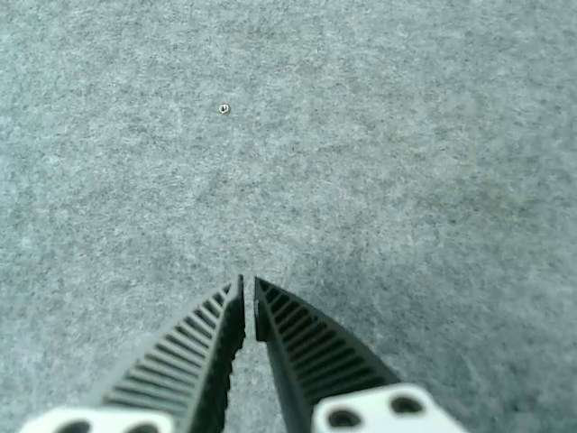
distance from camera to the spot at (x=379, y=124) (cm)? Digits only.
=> 20.5
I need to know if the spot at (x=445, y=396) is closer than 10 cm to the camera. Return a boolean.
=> False
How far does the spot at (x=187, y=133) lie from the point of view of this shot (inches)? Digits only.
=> 8.3
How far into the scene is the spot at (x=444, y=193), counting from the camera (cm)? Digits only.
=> 19.0
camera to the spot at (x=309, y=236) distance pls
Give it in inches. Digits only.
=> 7.4
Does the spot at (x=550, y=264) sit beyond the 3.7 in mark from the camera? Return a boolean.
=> True
